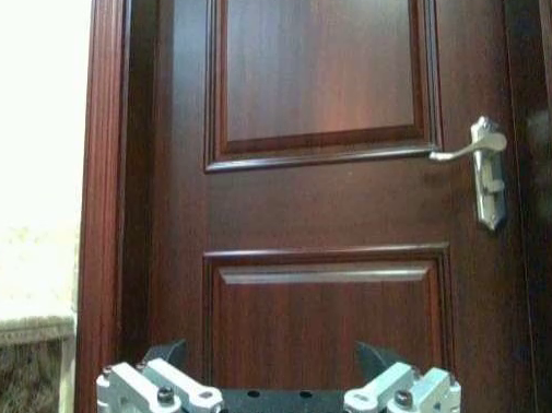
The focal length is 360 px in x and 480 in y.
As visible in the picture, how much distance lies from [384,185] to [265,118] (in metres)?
0.243

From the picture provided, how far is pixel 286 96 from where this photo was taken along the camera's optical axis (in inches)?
27.66

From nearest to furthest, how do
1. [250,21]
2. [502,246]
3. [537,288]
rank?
[537,288]
[502,246]
[250,21]

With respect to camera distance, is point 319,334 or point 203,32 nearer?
point 319,334

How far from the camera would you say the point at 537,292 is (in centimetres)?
56.3

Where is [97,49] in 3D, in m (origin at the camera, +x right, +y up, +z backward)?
(-0.329, 0.217, -0.644)

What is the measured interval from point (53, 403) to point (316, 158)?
554mm

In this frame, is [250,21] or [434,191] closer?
[434,191]

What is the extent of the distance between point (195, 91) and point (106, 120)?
0.613 ft

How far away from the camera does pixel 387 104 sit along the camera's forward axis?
2.202 ft

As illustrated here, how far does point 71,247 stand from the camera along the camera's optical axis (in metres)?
0.595

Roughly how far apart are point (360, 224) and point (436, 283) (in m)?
0.146

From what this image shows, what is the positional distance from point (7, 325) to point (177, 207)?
32.6 cm

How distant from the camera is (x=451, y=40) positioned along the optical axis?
670 millimetres

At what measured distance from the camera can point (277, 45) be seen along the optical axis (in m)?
0.721

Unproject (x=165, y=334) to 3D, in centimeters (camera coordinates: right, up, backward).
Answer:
(-21.5, -18.7, -66.7)

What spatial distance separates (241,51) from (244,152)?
160 millimetres

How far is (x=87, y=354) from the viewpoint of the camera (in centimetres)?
56.1

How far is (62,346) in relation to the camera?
0.567m

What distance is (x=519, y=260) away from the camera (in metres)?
0.597

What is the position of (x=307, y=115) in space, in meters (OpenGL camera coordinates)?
(0.059, 0.130, -0.690)

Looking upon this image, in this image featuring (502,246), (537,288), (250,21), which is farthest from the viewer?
(250,21)
